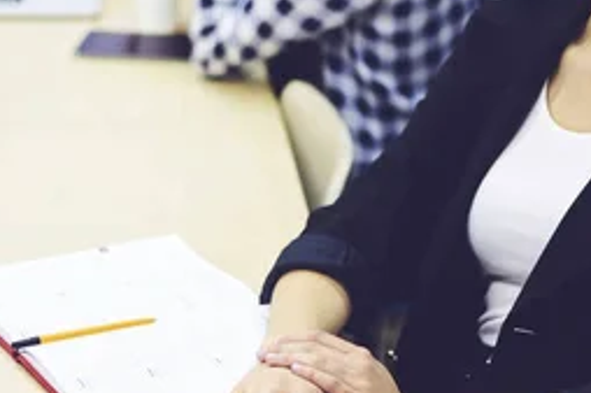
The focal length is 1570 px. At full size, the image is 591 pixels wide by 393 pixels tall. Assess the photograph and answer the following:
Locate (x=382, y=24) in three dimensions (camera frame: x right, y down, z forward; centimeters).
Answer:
(12, -24, 218)

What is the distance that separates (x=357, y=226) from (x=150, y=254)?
0.72 feet

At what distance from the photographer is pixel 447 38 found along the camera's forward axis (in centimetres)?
221

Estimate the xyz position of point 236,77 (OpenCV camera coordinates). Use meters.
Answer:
(-0.09, -0.17, 2.26)

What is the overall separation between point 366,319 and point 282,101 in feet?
1.76

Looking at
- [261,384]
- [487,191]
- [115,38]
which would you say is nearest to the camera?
[261,384]

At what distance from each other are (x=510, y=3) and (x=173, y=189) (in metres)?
0.45

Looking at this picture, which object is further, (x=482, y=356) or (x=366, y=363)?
(x=482, y=356)

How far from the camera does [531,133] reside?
1.62 metres

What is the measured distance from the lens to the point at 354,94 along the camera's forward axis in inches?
88.1

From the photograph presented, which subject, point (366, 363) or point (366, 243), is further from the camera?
point (366, 243)

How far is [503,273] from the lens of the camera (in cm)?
164

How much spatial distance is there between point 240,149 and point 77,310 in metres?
0.51

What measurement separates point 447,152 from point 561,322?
25cm

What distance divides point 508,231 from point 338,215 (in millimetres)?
177

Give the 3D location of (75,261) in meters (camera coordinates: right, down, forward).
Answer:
(-0.23, 0.07, 1.63)

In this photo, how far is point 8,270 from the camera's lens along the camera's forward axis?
161 cm

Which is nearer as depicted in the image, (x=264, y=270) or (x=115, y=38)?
(x=264, y=270)

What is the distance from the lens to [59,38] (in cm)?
240

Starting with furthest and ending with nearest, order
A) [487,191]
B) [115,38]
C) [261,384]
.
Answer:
[115,38], [487,191], [261,384]

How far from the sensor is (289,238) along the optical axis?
1.74 meters

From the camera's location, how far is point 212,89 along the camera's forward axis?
221cm

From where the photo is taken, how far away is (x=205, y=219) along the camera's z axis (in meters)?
1.77
